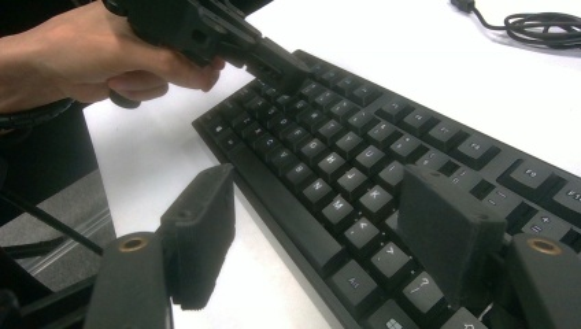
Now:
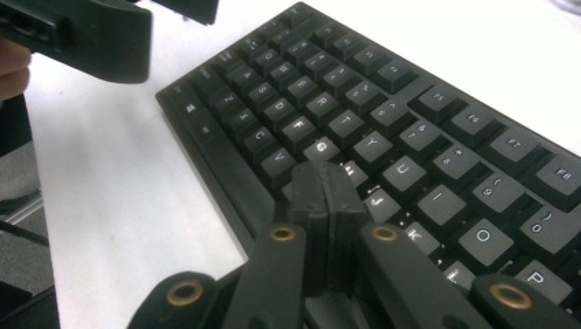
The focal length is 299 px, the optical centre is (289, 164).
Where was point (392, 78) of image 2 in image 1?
[363, 96]
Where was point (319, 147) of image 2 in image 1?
[312, 145]
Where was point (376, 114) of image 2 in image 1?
[351, 120]
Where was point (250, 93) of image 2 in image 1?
[262, 115]
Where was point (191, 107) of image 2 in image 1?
[219, 128]
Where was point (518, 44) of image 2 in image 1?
[461, 67]
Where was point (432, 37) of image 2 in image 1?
[398, 67]
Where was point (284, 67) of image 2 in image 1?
[286, 95]
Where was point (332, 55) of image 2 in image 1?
[321, 85]
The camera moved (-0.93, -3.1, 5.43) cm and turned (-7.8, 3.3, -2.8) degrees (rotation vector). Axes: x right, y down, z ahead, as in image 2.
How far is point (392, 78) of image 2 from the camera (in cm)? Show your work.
Same point in image 1: (363, 96)
Lens distortion: small
Without the rotation = (363, 96) rotated by (7.8, -3.3, 2.8) degrees = (352, 56)
Shift in x = 352 - 392 = -40 px
Pixels from centre = 352 - 289 = 63 px
Depth = (focal length * move right - pixels from centre * move ahead) / shift = (299 * (-0.93) - 63 * 5.43) / (-40) = (-278.07 - 342.09) / (-40) = -620.16 / (-40) = 15.5 cm
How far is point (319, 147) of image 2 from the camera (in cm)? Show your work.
Same point in image 1: (312, 145)
Lens distortion: small
Without the rotation = (312, 145) rotated by (7.8, -3.3, 2.8) degrees = (297, 104)
Shift in y = 104 - 147 = -43 px
Pixels from centre = 104 - 164 = -60 px
Depth = (focal length * move down - pixels from centre * move ahead) / shift = (299 * (-3.1) - (-60) * 5.43) / (-43) = (-926.9 - (-325.8)) / (-43) = -601.1 / (-43) = 14.0 cm
